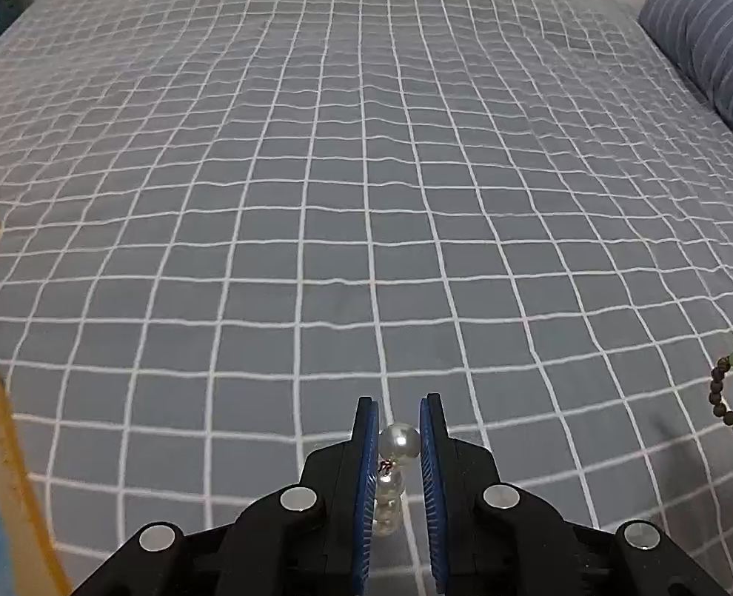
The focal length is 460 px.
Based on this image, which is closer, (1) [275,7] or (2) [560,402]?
(2) [560,402]

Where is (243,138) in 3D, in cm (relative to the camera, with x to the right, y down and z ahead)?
(-12.1, -15.3, 41.2)

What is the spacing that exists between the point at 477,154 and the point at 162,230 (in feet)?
0.98

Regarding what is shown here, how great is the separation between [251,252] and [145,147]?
206 mm

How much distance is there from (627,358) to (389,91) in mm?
393

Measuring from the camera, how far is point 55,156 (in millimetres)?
396

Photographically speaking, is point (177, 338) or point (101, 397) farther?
point (177, 338)

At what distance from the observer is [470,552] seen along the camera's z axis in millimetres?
63

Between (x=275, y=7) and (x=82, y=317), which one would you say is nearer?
(x=82, y=317)

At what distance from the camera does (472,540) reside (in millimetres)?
65

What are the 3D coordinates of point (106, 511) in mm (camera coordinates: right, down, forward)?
(-136, 109, 188)

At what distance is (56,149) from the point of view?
0.41 m

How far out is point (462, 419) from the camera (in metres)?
0.24

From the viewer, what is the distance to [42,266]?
0.959 feet

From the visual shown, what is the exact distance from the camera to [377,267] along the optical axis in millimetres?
311

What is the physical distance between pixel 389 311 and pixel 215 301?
0.11 metres

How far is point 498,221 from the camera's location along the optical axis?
35.5 centimetres

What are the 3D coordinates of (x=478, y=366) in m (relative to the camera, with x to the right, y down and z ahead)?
(0.066, 0.040, 0.261)

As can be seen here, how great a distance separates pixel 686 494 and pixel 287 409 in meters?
0.24

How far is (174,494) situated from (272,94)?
1.414 feet

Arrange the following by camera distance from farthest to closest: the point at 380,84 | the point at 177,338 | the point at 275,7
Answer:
the point at 275,7 > the point at 380,84 > the point at 177,338

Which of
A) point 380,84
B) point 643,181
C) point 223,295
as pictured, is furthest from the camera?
point 380,84

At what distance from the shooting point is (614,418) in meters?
0.24
